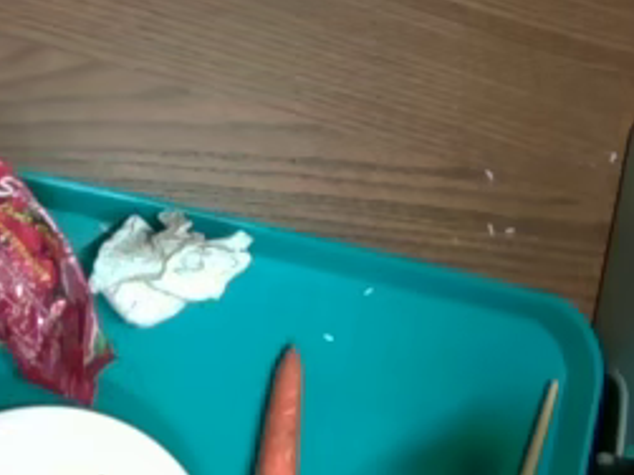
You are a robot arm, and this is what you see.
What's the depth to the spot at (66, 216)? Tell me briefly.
The spot at (66, 216) is at a depth of 419 millimetres.
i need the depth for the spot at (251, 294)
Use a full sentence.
The image puts the spot at (251, 294) at a depth of 460 millimetres.
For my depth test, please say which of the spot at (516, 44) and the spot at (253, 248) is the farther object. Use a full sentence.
Ranking the spot at (516, 44) and the spot at (253, 248) by depth, the farther comes out as the spot at (516, 44).
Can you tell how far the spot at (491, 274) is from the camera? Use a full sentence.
From the lens, the spot at (491, 274) is about 527 millimetres away.
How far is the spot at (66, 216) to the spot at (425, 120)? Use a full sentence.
From the spot at (66, 216) to the spot at (425, 120) it is 221 millimetres.
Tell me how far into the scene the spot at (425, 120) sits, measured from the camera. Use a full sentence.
Relative to the camera, the spot at (425, 120) sits at a depth of 513 millimetres.
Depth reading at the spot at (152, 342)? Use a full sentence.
From the viewpoint of this photo, the spot at (152, 342) is 435 millimetres away.
